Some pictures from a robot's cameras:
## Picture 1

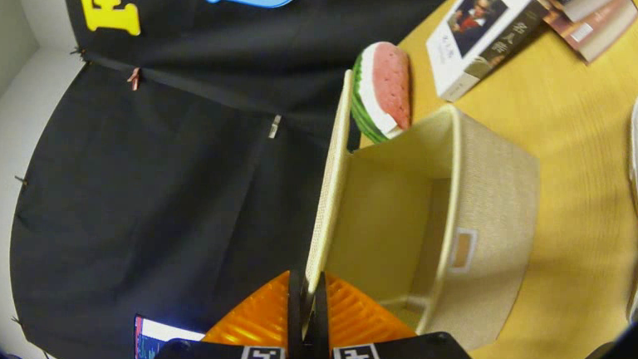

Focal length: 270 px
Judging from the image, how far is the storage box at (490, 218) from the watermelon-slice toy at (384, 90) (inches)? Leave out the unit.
15.9
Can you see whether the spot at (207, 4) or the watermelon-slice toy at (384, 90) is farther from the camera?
spot at (207, 4)
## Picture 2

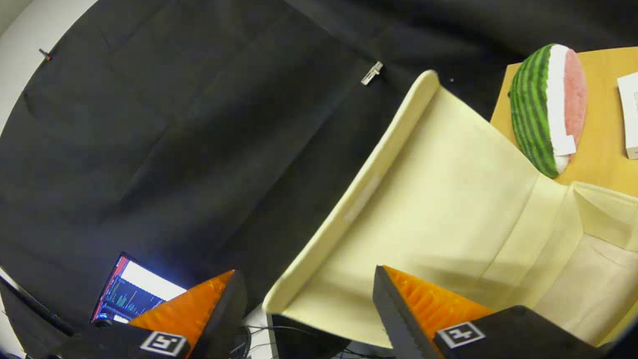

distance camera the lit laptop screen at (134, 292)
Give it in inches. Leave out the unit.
23.5
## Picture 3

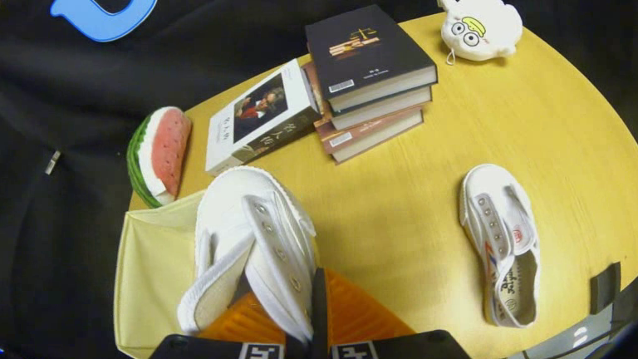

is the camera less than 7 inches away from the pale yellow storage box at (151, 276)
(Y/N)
N
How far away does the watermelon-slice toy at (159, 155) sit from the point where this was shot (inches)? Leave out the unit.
21.1
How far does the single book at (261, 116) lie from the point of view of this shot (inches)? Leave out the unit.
19.1
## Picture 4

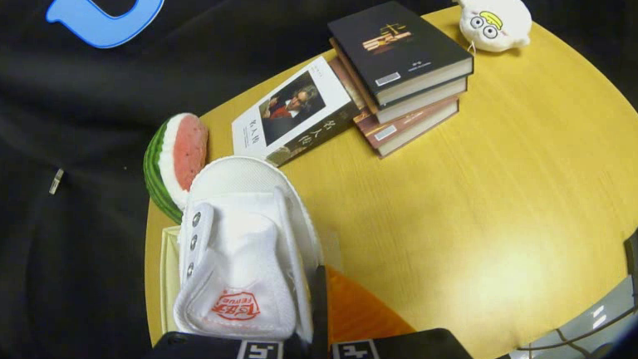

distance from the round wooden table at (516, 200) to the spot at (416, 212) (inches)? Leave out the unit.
6.1
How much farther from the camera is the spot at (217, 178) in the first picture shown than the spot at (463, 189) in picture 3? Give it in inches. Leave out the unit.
27.9
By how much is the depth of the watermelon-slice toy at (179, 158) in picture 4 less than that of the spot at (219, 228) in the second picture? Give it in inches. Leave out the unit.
11.1
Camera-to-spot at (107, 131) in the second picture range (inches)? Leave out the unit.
26.4
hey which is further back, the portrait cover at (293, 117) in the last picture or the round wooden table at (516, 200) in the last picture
portrait cover
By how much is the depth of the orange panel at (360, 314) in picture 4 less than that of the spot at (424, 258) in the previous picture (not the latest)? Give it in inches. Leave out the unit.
9.3
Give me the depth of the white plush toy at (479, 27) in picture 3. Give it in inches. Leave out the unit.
14.2
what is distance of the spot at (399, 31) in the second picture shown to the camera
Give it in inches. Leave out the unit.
28.9
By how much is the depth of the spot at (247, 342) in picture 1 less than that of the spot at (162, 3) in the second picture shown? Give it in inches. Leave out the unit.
23.7
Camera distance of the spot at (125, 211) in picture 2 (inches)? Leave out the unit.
27.7
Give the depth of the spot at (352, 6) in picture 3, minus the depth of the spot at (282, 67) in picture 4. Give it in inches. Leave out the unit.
-5.0
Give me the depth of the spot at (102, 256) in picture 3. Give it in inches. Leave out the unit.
30.5
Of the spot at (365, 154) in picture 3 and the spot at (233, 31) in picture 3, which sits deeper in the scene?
spot at (233, 31) in picture 3
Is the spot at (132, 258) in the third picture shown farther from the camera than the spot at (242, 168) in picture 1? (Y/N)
N
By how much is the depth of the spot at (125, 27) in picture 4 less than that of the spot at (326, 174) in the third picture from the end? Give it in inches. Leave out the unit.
16.1
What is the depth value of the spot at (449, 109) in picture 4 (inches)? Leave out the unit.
16.1
